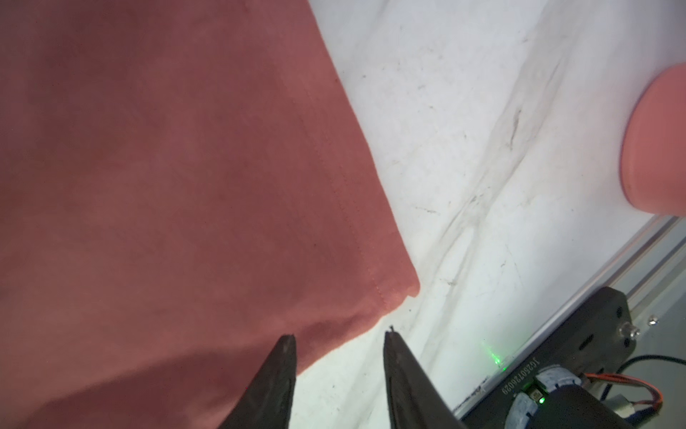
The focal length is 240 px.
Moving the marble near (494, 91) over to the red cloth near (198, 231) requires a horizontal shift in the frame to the left.
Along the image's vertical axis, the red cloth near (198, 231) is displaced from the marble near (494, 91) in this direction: down.
